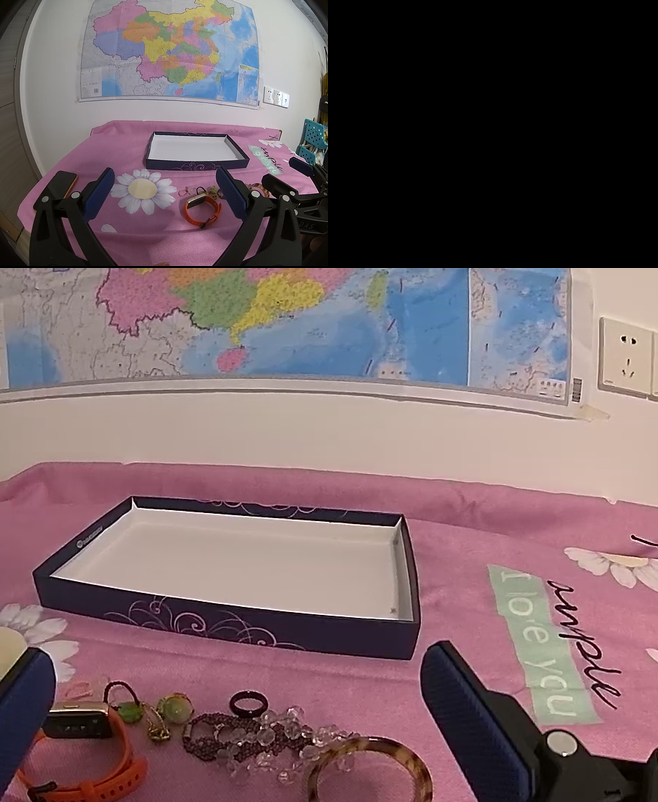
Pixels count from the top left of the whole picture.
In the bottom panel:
Comparing how far pixel (144, 573) and the shallow cardboard box at (233, 628) are from the camera, the nearer is the shallow cardboard box at (233, 628).
Comparing how far pixel (422, 498) and pixel (383, 575) are from the camera, the nearer is pixel (383, 575).
Comparing how far pixel (280, 428) and pixel (200, 554) are from the camera, the nearer is pixel (200, 554).
Comparing how far pixel (409, 441) and pixel (166, 720) are from the camera, the nearer is pixel (166, 720).
